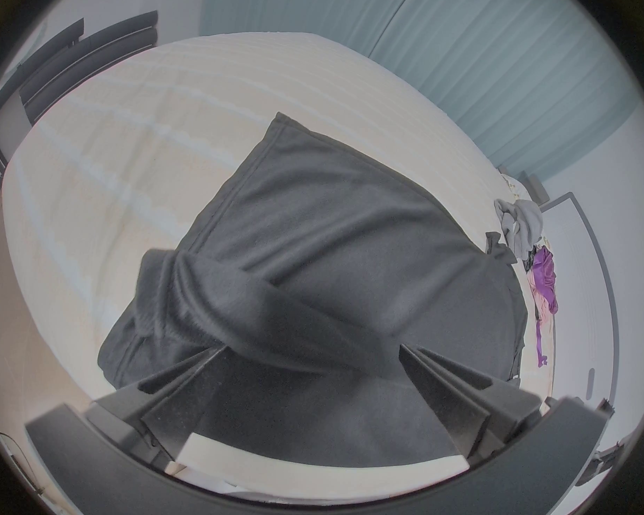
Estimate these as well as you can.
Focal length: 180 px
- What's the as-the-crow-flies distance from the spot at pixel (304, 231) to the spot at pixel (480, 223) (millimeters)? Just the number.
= 394
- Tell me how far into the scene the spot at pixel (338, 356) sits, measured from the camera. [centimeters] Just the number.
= 11.5
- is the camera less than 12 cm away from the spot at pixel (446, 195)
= no
